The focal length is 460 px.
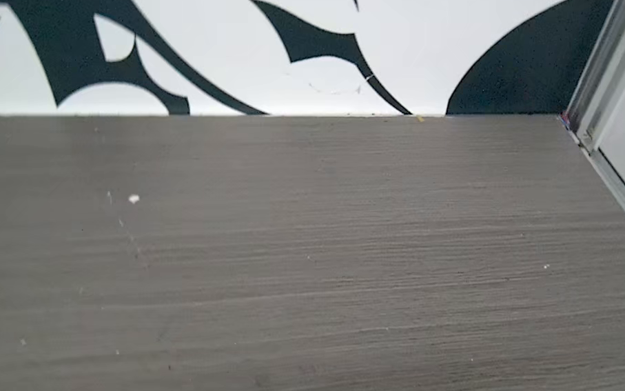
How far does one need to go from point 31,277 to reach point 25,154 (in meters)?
0.134

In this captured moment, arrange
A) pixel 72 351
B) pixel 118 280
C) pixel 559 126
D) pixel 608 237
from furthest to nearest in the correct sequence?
1. pixel 559 126
2. pixel 608 237
3. pixel 118 280
4. pixel 72 351

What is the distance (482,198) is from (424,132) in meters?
0.094

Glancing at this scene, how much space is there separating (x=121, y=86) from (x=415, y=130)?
277mm

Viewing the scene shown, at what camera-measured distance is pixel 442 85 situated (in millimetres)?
484

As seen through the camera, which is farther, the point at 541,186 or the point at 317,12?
the point at 317,12

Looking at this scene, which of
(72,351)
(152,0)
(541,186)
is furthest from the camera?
(152,0)

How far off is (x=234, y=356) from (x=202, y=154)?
0.633 ft

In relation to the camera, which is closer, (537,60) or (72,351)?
(72,351)

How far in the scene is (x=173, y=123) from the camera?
0.444 m

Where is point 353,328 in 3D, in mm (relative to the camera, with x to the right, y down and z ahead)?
(26, 80, 282)

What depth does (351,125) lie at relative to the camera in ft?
1.475

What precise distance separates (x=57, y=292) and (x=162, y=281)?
2.43 inches

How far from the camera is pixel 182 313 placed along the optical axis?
0.290m

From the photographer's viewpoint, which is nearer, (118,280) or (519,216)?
(118,280)

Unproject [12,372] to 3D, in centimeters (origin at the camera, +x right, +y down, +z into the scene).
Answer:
(-16.3, 9.2, 25.8)

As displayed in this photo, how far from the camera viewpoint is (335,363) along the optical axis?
26.4 cm

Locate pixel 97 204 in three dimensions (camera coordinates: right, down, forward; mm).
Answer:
(-157, 9, 361)

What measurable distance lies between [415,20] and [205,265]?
28.8 cm

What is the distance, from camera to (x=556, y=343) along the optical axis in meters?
0.276

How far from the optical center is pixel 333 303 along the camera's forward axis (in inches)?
11.69

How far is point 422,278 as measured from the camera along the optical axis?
1.034 feet

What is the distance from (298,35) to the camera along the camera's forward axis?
0.450 meters
